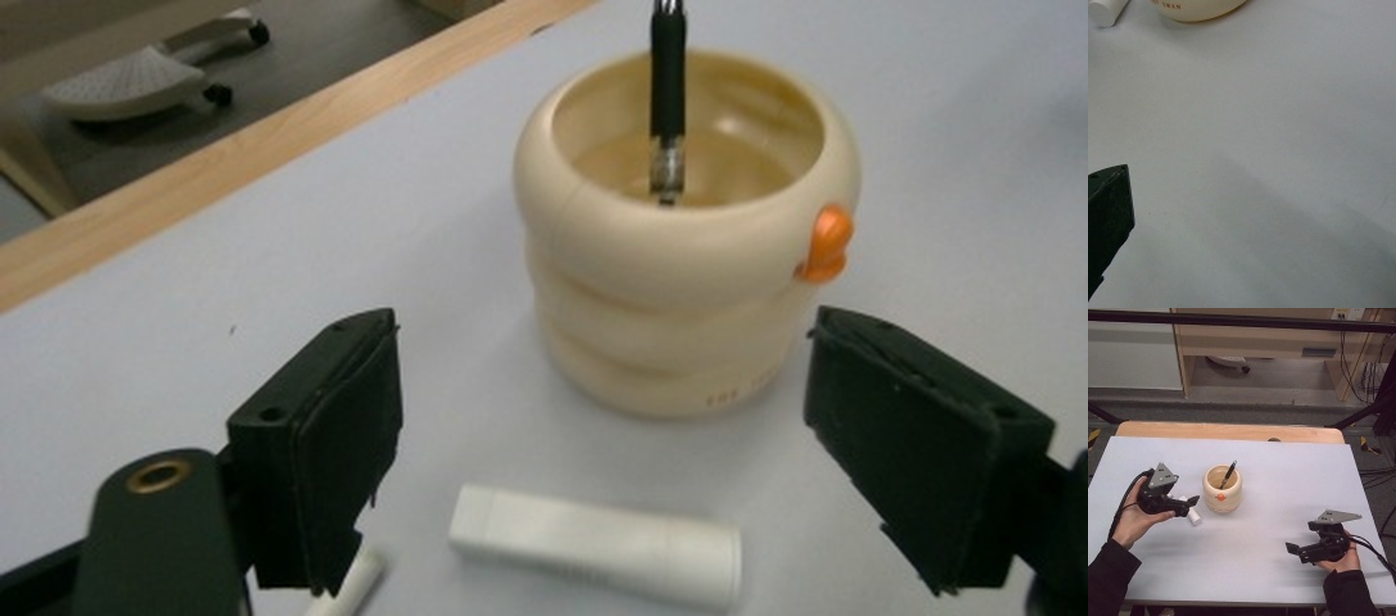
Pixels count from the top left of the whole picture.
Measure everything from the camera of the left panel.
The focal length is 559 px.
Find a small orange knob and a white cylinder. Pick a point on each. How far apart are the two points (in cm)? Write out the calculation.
Small orange knob: pixel (824, 242), depth ≈ 14.2 cm
White cylinder: pixel (593, 545), depth ≈ 16.8 cm
Offset in the image plane ≈ 10.5 cm
Depth offset = 16.8 - 14.2 = 2.6 cm
Straight-line distance = √(offset in the image plane² + depth offset²) = √(10.5² + 2.6²) = 10.8 cm
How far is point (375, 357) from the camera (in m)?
0.09
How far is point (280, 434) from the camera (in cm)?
6.3
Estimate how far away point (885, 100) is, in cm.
32.2
